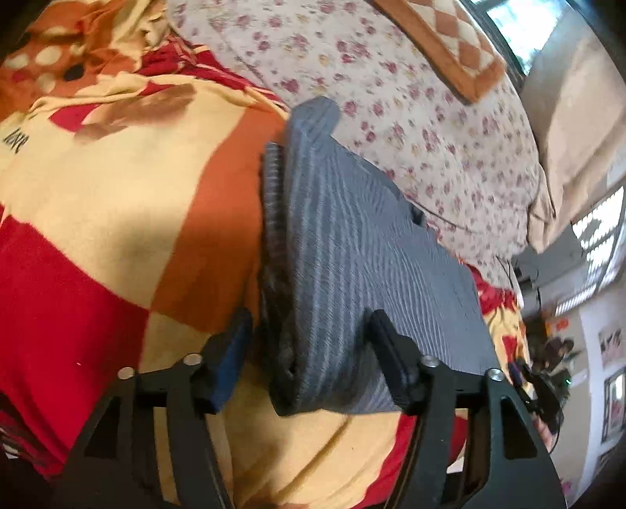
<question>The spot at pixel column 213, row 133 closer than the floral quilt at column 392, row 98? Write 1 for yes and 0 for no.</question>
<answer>1</answer>
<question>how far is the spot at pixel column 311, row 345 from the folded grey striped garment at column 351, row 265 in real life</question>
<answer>4.8 cm</answer>
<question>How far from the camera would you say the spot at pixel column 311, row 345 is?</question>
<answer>9.7 cm</answer>
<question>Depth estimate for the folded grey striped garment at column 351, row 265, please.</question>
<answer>12.5 cm</answer>
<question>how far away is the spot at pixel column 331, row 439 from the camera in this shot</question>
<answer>12.3 cm</answer>
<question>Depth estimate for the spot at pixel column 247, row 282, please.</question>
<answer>13.5 cm</answer>
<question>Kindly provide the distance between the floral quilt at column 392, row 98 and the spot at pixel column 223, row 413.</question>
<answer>52.9 cm</answer>
